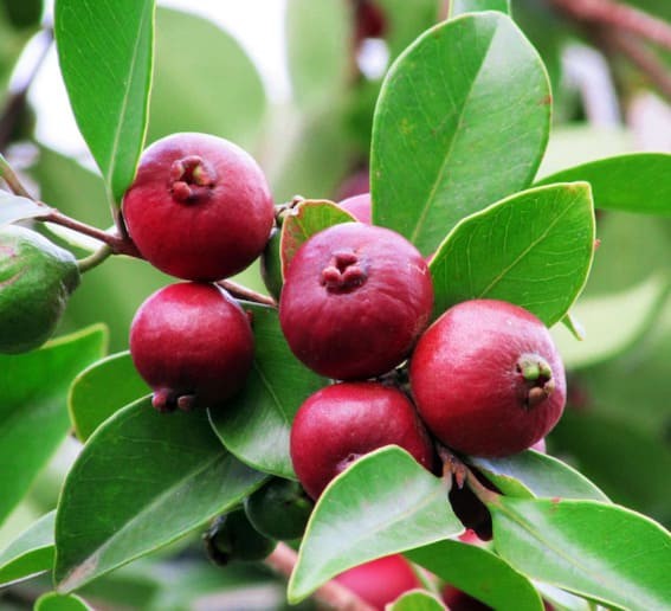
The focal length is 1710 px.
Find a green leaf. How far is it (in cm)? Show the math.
Pixel: (456, 126)
Opposite edges: (401, 232), (510, 21)
Span in the image = √((510 - 401)² + (232 - 21)²) = 237 px
True span ≈ 4.4 cm
Depth = focal length · true span / span in the image = 1710 · 4.4 / 237 = 31.7 cm
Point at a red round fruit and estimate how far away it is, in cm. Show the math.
Pixel: (488, 378)
Opposite edges: (443, 315), (533, 443)
Span in the image = √((533 - 443)² + (443 - 315)²) = 156 px
True span ≈ 2.6 cm
Depth = focal length · true span / span in the image = 1710 · 2.6 / 156 = 28.5 cm
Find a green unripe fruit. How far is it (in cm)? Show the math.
Pixel: (272, 265)
Opposite edges: (272, 230), (276, 300)
Span in the image = √((276 - 272)² + (300 - 230)²) = 70 px
True span ≈ 1.3 cm
Depth = focal length · true span / span in the image = 1710 · 1.3 / 70 = 31.8 cm
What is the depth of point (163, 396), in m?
0.295
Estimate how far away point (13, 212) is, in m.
0.289
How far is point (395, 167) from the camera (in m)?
0.317
